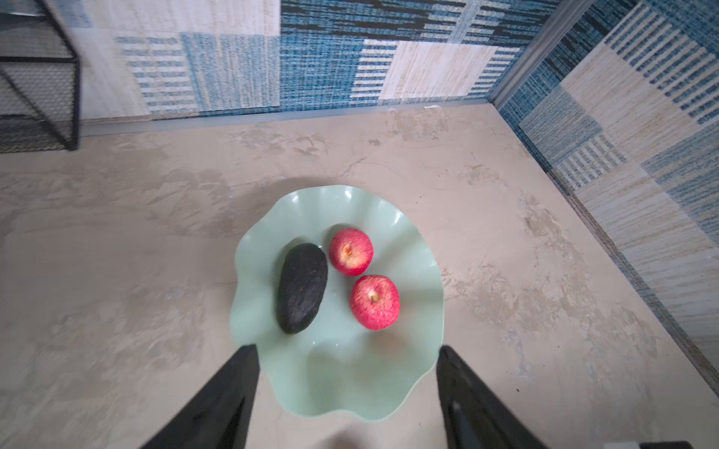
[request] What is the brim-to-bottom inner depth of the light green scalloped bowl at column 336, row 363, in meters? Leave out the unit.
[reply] 0.061
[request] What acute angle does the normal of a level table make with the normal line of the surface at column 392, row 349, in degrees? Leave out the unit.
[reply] 54
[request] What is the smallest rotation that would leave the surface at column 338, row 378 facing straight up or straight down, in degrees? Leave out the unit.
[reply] 56
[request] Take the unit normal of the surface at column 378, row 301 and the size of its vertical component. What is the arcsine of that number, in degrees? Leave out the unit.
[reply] 74
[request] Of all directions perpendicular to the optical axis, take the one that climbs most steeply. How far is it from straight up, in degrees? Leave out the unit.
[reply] 57
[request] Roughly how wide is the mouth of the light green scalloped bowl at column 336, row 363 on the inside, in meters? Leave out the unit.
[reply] 0.210
